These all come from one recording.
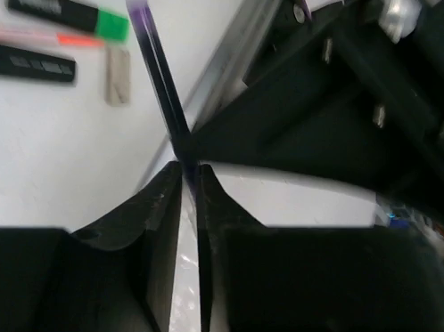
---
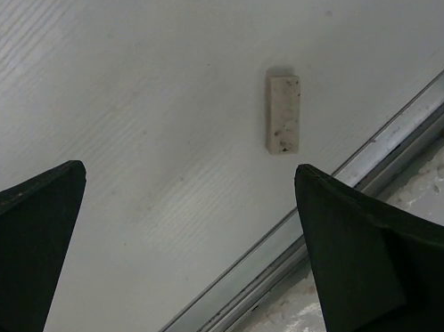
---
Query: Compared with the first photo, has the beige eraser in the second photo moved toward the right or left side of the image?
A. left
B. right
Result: B.
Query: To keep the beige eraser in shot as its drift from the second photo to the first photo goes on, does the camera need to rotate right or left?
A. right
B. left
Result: B.
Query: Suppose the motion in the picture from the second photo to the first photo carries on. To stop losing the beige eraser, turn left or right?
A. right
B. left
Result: B.
